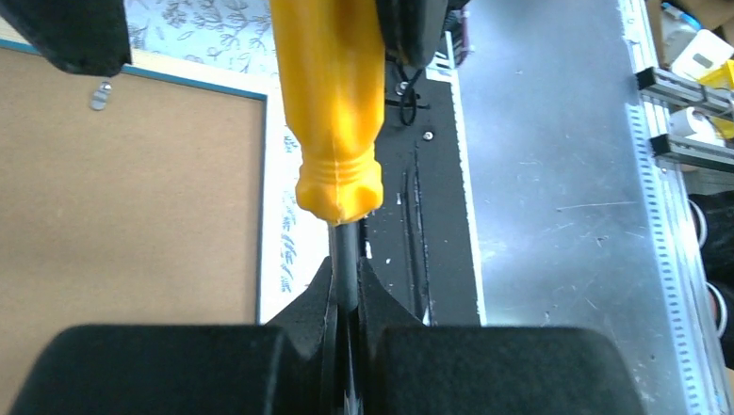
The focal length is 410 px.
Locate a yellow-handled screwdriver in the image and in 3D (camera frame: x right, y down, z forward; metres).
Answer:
(332,103), at (-0.006, -0.019, 0.072)

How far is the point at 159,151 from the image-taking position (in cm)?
28.4

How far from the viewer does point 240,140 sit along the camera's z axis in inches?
12.40

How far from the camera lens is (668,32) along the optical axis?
211.8cm

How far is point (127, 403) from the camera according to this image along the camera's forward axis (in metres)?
0.030

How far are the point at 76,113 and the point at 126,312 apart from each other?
13.7cm

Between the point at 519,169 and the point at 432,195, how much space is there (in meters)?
0.138

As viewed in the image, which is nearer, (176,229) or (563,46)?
(176,229)

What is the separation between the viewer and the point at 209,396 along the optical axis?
0.030 meters

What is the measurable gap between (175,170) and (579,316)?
0.451 meters

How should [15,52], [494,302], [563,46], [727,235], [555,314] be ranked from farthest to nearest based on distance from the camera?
[727,235] > [563,46] > [555,314] > [494,302] > [15,52]

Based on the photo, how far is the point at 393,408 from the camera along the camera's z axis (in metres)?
0.031

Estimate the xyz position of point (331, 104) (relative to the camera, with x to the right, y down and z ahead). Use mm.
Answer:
(-6, -18, 72)

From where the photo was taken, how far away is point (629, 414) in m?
0.030

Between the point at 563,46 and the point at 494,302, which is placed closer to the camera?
the point at 494,302

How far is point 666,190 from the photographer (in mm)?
619

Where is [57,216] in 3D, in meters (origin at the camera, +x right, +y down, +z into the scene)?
(-0.195, 0.006, 0.247)

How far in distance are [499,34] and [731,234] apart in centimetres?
60.6
